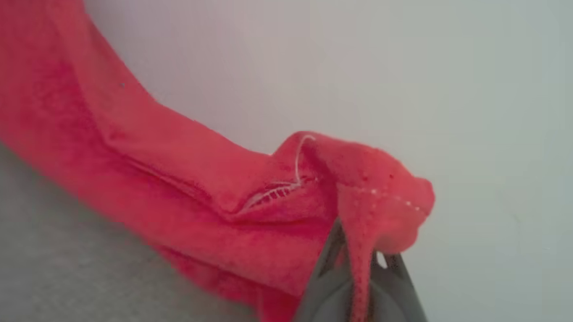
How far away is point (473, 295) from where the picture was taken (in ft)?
0.754

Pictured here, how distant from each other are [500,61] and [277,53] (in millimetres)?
140

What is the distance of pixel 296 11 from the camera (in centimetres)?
20.6

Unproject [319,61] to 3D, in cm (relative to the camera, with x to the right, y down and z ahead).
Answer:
(1.9, -5.7, 20.4)

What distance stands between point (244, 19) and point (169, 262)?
13.9 centimetres

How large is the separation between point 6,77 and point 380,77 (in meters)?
0.185

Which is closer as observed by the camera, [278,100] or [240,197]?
[240,197]

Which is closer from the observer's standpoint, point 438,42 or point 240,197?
point 240,197

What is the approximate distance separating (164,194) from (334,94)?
0.104 m

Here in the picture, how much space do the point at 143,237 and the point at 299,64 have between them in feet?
0.399

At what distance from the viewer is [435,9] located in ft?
0.711

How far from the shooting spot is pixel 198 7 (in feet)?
0.752

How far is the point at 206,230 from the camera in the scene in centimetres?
17.4

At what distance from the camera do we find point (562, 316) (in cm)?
19.7

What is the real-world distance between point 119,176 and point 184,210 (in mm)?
35

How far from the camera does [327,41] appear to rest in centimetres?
20.0

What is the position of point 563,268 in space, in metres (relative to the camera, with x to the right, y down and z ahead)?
(0.162, 0.064, 0.183)

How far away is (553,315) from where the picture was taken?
20.0 centimetres

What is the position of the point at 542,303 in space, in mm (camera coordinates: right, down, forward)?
(161, 92, 200)

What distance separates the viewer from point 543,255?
7.33 inches
